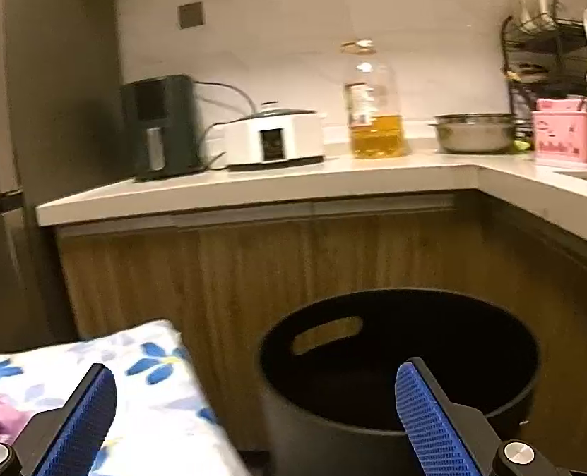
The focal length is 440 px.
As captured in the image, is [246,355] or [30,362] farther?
[246,355]

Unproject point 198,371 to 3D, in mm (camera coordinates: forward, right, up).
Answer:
(971, -224, -319)

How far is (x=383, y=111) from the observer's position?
1.131 m

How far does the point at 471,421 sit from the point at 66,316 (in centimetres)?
107.9

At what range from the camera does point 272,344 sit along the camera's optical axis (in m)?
0.356

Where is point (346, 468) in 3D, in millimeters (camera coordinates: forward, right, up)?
(228, 34, -136)

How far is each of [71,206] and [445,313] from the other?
32.41 inches

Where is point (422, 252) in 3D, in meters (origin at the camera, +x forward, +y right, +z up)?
(0.862, 0.267, -0.027)

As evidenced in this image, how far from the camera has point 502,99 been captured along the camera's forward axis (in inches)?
50.37

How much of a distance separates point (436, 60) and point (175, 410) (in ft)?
4.283

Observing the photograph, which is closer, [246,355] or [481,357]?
[481,357]

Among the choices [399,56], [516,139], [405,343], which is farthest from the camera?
[399,56]

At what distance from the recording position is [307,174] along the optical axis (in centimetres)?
83.9

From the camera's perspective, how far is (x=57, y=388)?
0.409 metres

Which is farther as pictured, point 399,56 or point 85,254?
point 399,56

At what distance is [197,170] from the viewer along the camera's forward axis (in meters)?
1.224

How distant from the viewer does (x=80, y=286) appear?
3.115 feet

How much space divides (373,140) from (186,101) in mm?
551

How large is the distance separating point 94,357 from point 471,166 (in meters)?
0.733

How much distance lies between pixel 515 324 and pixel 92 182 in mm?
1154

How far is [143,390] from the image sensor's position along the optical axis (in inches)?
16.34

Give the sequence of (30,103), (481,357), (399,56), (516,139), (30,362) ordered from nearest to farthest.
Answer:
1. (481,357)
2. (30,362)
3. (30,103)
4. (516,139)
5. (399,56)

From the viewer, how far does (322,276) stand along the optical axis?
891mm
